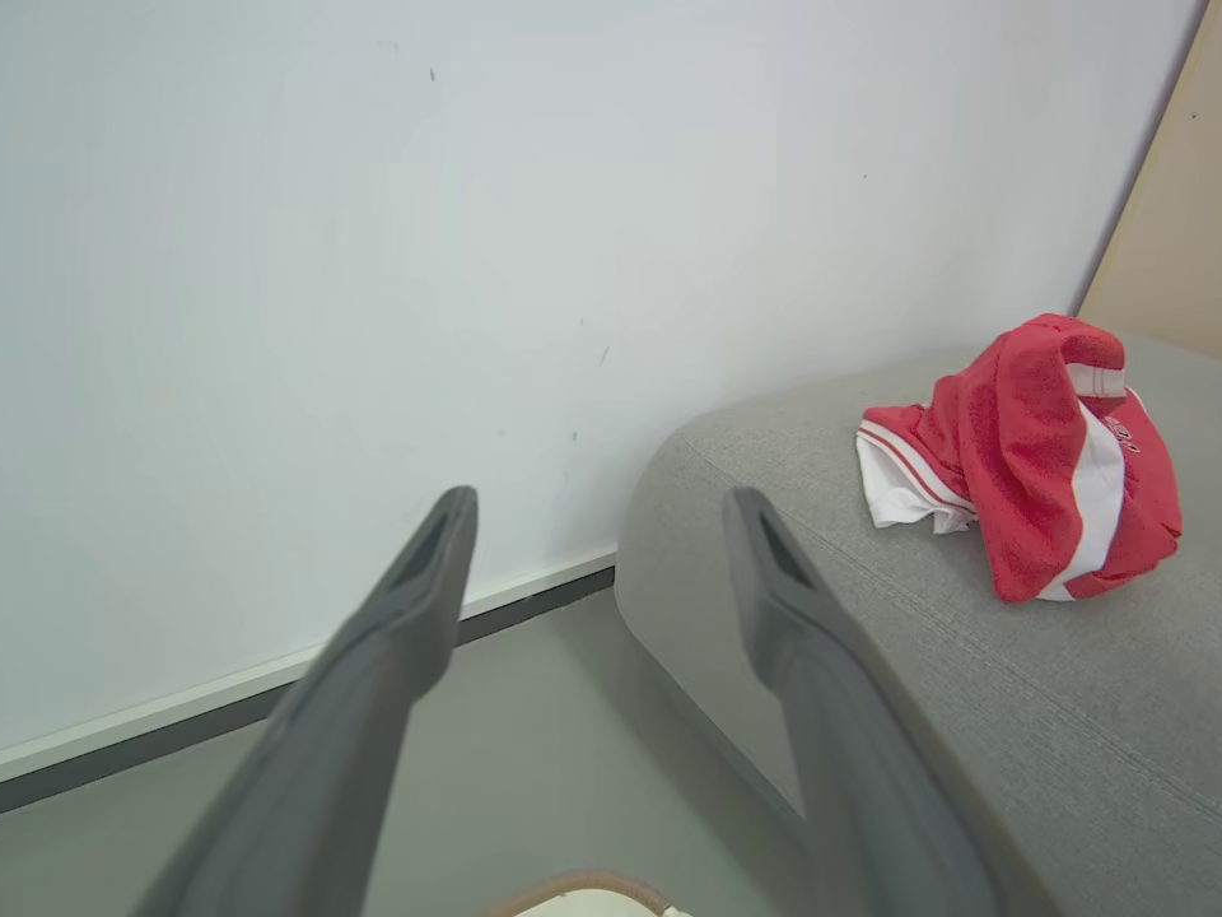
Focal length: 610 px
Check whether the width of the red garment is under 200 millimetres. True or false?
true
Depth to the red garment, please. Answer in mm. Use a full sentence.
The range from the camera to the red garment is 397 millimetres.
